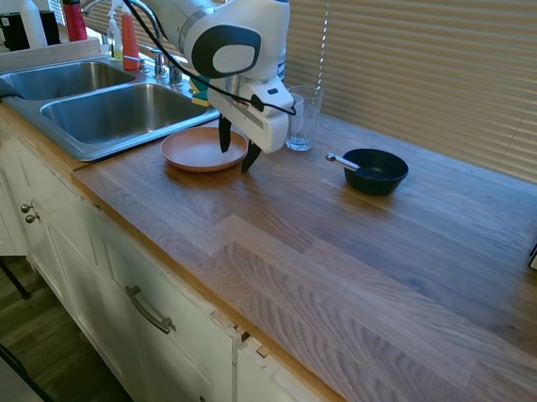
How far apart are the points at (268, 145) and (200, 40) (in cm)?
22.0
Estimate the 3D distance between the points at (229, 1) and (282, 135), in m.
0.23
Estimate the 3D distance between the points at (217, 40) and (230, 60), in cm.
3.8
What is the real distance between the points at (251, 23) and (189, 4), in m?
0.10
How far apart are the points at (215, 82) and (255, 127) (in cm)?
13.2
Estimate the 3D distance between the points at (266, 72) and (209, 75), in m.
0.11
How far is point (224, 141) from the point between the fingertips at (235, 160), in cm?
4.6
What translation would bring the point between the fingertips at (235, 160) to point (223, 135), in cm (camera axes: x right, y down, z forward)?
-2.6, -5.2, -1.5
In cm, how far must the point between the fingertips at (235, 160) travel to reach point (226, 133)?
6.2
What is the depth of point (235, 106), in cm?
69.4
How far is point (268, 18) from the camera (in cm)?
54.1
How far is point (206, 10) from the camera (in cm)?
53.1
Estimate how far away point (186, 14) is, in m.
0.54
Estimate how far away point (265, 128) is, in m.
0.65
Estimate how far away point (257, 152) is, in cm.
71.3
